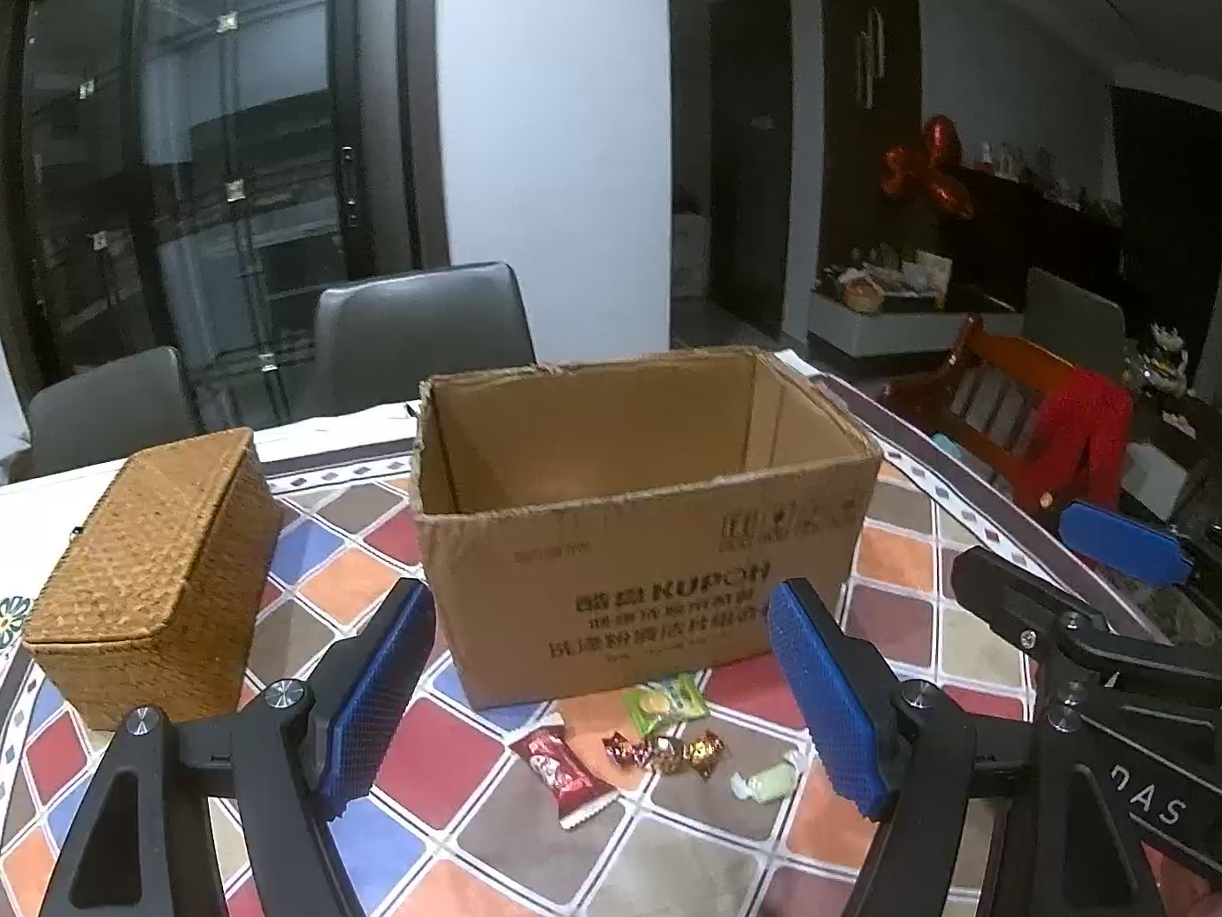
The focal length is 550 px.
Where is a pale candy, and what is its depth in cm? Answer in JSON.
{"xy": [768, 782], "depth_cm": 23.9}
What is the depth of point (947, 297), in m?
2.352
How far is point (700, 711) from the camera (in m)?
0.288
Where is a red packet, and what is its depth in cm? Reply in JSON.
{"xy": [560, 764], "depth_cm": 24.8}
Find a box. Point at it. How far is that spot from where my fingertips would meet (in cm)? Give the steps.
Where the fingertips would meet: pixel (600, 584), depth ~ 13.1 cm
Box: pixel (644, 541), depth ~ 24.2 cm
Forward = object depth - fingertip depth = 24.2 - 13.1 = 11.1 cm
Right of the fingertips ~ 2.0 cm
Down from the fingertips ~ 1.0 cm
Straight-line distance = sqrt(forward**2 + right**2 + down**2) = sqrt(11.1**2 + 2.0**2 + 1.0**2) = 11.3 cm
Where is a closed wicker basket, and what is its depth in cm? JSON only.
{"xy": [157, 585], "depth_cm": 24.7}
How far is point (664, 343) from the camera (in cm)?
157.6
